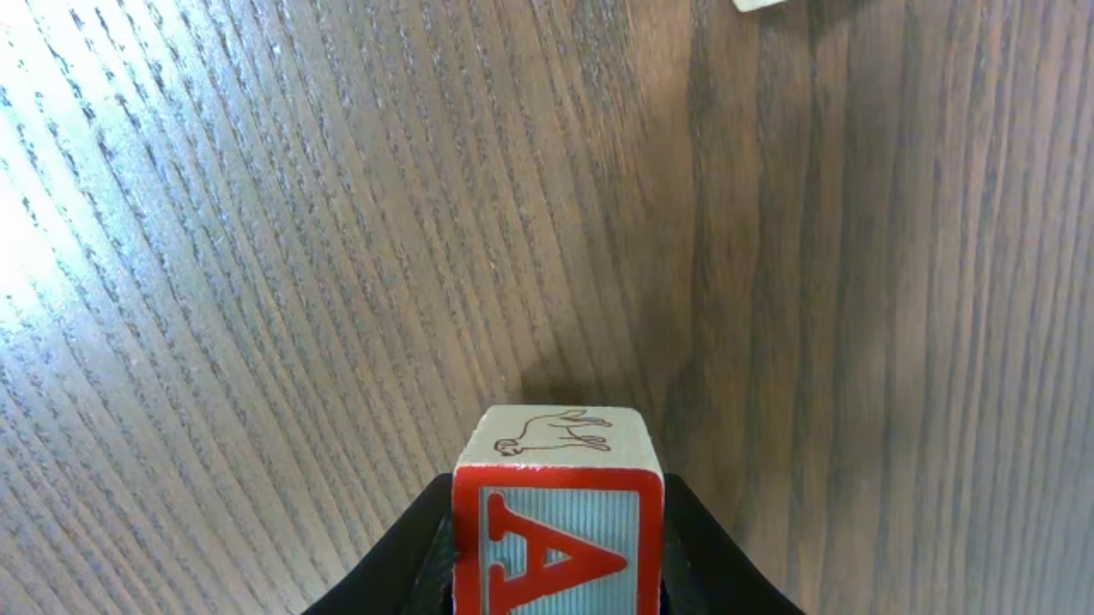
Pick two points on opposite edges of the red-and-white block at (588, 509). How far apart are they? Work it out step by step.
Real size ≈ 2.9 cm
Edges: (453, 509), (662, 509)
Apparent size = 662 - 453 = 209 px
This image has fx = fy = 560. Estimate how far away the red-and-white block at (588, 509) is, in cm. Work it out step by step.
Depth = focal length * real size / apparent size = 560 * 2.9 / 209 = 7.8 cm
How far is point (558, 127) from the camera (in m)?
0.102
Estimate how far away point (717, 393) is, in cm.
13.1
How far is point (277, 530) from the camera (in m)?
0.117
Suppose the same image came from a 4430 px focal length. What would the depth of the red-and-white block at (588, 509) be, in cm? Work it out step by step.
Depth = focal length * real size / apparent size = 4430 * 2.9 / 209 = 61.5 cm
